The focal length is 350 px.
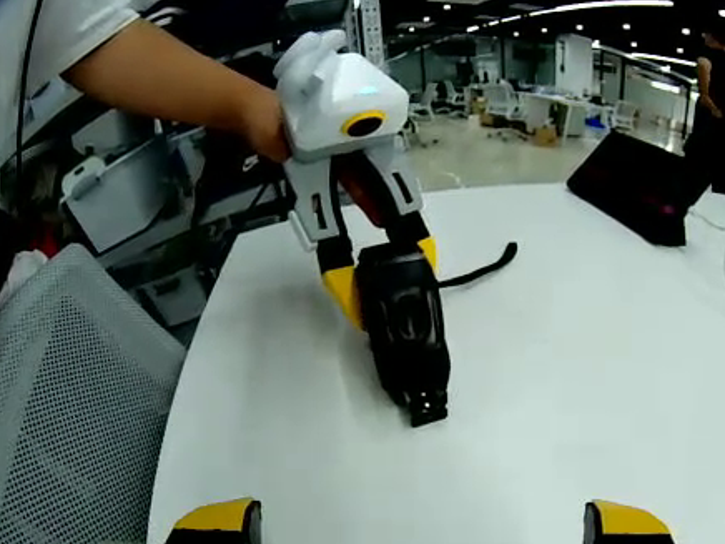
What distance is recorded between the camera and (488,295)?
0.297 metres

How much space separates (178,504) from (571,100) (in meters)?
4.680

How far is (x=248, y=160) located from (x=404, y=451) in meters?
0.975

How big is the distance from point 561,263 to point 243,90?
346 millimetres

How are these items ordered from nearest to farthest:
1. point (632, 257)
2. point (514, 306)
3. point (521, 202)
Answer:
point (514, 306) → point (632, 257) → point (521, 202)

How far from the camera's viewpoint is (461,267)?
13.52 inches

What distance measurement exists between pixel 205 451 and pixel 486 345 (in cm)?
22.1

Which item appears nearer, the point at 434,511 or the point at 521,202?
the point at 434,511

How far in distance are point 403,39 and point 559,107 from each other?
8.349ft

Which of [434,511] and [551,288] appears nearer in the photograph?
[434,511]

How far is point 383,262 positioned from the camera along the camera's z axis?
0.688 ft

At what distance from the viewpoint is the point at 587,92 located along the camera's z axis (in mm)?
4046

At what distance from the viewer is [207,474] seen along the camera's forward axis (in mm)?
189

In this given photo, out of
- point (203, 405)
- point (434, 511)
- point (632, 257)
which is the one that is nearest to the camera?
point (434, 511)

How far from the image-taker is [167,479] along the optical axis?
0.187 meters

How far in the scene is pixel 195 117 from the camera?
0.266m

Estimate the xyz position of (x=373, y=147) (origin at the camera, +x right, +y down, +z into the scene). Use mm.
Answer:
(5, -95, 256)

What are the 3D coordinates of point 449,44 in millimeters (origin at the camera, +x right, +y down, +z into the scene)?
(1109, -3517, 4417)

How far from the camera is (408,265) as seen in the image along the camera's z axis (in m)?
0.206

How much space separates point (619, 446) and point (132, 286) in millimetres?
1697

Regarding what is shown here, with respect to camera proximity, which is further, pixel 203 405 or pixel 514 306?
pixel 514 306

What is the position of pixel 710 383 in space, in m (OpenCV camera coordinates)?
(0.262, 0.073, 0.158)

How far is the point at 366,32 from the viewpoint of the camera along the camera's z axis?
2.602ft
